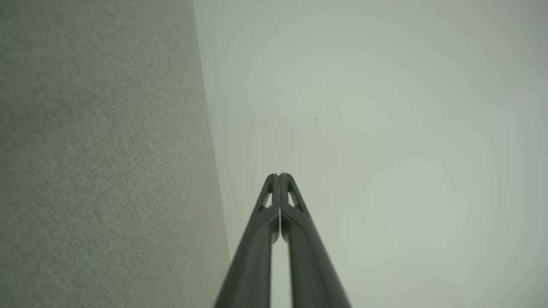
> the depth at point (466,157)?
about 25.4 inches
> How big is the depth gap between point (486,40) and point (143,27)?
about 12.7 inches
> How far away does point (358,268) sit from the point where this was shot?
about 34.8 inches
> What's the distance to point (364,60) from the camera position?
about 21.9 inches
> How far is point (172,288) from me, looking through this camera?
about 8.9 inches
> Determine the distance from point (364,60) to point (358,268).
about 32.5 inches
